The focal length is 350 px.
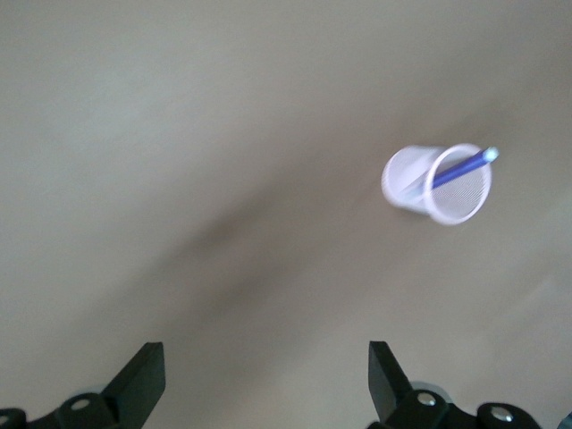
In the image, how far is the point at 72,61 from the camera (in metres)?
0.336

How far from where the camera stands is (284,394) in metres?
0.500

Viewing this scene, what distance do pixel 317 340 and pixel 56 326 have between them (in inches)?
12.84

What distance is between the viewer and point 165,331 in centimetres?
42.4

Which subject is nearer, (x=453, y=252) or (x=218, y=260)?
(x=218, y=260)

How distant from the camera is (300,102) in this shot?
41.8 cm

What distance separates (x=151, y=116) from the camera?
0.369m

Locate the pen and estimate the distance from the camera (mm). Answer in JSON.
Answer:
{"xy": [460, 168], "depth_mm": 399}

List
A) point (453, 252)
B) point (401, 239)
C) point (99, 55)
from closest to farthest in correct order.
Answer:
point (99, 55) < point (401, 239) < point (453, 252)

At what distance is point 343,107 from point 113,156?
0.901 ft

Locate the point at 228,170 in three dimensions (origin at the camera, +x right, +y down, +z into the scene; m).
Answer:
(-0.071, -0.056, 0.407)

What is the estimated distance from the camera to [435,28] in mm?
454

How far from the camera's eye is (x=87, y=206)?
0.367 meters

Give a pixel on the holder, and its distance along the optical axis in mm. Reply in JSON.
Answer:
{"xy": [413, 181], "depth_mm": 427}

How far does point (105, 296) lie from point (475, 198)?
459 mm

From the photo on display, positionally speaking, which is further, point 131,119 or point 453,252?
point 453,252

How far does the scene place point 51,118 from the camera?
340 millimetres

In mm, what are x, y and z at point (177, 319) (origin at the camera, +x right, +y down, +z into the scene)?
(-137, 125, 425)

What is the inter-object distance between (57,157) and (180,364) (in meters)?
0.281
